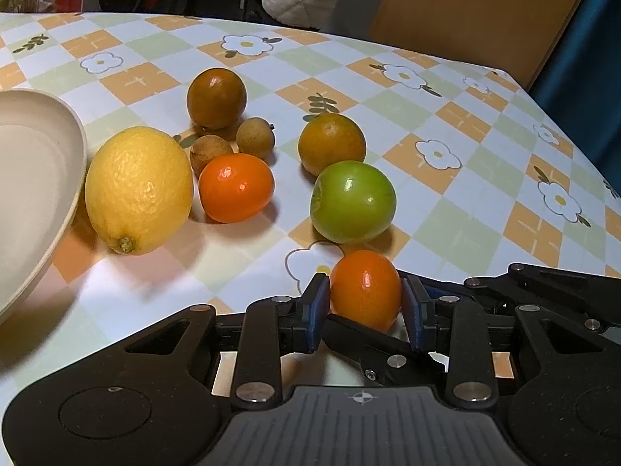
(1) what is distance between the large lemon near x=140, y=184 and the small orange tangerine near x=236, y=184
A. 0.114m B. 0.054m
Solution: B
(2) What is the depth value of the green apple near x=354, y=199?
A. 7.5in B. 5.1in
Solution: A
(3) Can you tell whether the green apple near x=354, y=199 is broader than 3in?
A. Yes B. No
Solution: B
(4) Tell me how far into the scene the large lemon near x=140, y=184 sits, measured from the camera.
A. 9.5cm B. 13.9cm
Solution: B
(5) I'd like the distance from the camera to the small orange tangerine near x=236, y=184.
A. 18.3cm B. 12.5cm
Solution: A
